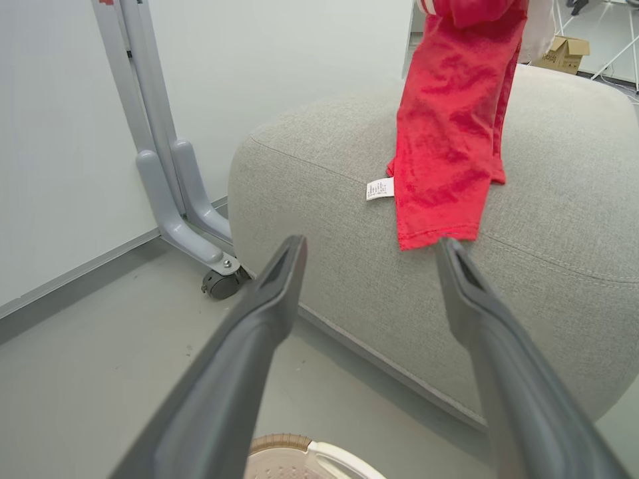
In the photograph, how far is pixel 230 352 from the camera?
69 millimetres

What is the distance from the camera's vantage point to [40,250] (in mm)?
550

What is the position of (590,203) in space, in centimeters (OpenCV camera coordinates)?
(27.0, -3.6, 28.9)

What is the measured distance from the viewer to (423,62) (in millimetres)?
344

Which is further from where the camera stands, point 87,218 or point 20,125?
point 87,218

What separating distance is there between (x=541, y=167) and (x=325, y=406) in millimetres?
434

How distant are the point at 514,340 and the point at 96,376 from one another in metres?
0.625

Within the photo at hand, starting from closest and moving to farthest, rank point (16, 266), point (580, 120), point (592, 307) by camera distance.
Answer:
point (592, 307)
point (580, 120)
point (16, 266)

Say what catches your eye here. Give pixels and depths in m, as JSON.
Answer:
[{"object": "seat", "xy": [335, 199], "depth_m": 0.369}, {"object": "tag", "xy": [379, 188], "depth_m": 0.338}, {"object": "castor", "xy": [221, 284], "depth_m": 0.635}, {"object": "striped garment", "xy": [448, 132], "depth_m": 0.322}]

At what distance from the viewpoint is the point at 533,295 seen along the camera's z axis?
0.877 feet

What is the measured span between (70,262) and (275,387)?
40.8cm

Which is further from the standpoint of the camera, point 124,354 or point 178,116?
point 178,116

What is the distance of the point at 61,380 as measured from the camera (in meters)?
0.524

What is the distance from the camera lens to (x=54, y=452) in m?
0.446

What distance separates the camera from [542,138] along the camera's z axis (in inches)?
15.16

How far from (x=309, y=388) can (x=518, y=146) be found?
453 millimetres

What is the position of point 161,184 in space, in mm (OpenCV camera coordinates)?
(-296, -105, 651)

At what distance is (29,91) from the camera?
45.8 centimetres
